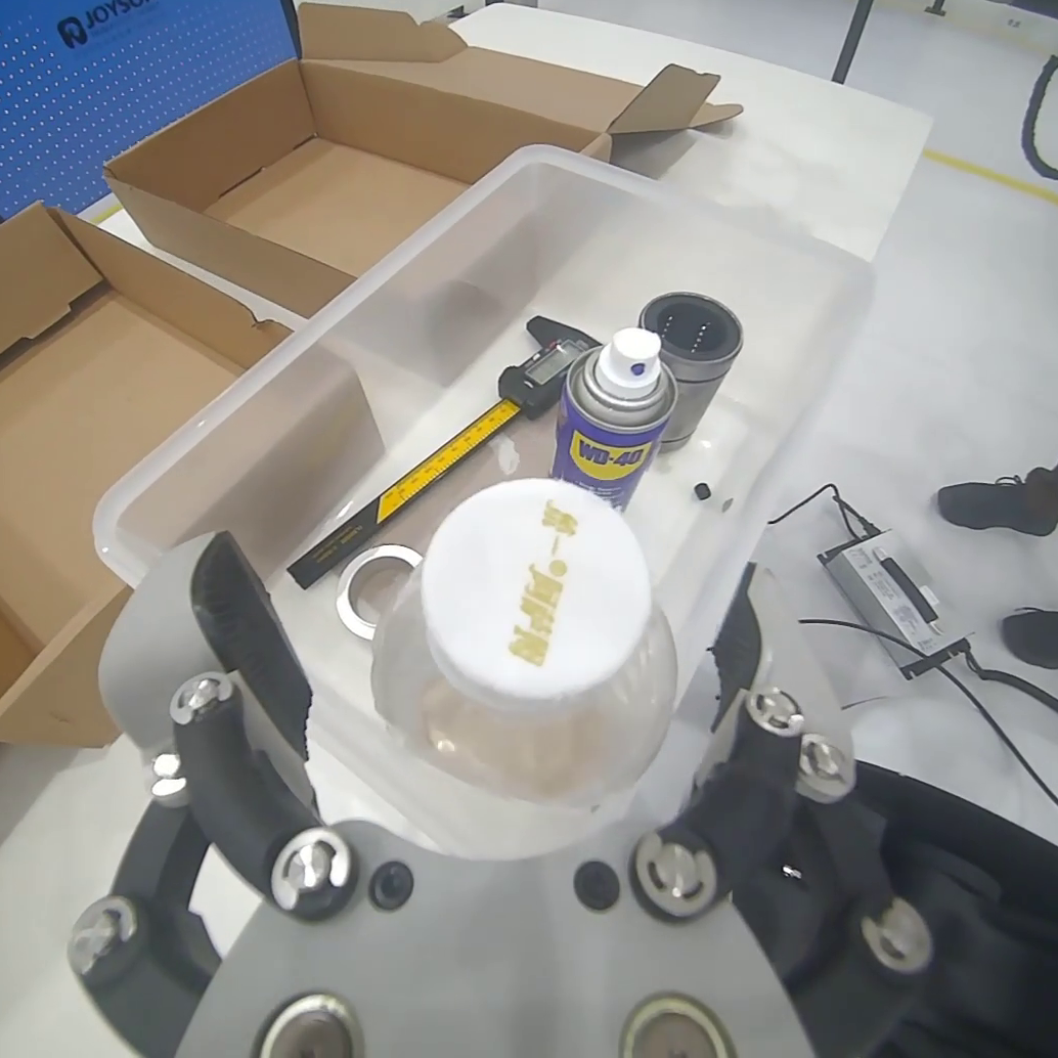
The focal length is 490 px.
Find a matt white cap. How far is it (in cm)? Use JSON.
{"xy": [628, 369], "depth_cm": 17.4}
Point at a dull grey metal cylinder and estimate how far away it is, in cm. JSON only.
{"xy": [701, 332], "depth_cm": 24.5}
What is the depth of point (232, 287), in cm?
37.4
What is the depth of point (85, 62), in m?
1.51
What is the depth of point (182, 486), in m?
0.18
